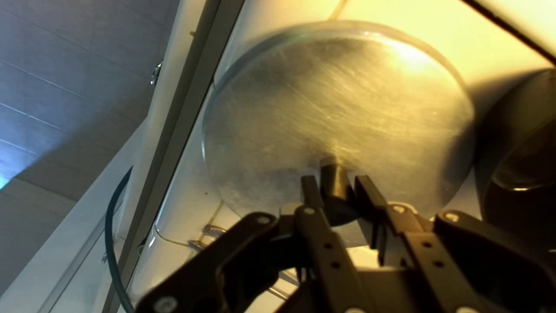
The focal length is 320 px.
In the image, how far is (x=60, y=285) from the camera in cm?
66.3

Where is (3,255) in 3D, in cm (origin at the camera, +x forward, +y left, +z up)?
(146.7, 127.7, -44.4)

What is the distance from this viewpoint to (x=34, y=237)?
1570mm

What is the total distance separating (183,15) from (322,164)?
14.2 cm

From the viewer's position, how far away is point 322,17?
0.513 feet

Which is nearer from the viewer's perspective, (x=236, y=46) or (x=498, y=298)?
(x=498, y=298)

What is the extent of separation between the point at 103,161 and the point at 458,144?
170.1cm

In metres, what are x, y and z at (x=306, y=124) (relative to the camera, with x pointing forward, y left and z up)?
(0.164, -0.013, 0.018)

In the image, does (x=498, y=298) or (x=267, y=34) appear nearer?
(x=498, y=298)

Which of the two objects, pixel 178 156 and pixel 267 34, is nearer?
pixel 267 34

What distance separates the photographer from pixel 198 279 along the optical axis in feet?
0.296

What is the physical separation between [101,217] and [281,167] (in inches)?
30.35

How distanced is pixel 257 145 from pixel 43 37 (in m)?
1.416

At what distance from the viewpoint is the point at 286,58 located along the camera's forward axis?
5.74 inches

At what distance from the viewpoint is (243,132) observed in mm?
173

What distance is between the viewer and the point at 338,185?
16.0cm

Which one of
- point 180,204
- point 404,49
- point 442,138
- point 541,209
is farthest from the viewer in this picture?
point 180,204

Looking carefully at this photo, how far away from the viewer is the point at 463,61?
16.2 centimetres

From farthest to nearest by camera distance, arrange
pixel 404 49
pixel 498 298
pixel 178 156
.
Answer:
1. pixel 178 156
2. pixel 404 49
3. pixel 498 298

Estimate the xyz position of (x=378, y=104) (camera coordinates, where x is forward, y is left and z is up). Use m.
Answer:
(0.154, -0.047, 0.026)

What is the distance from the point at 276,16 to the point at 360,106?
2.42 inches

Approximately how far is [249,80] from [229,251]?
0.086 m

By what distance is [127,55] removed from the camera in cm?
120.9
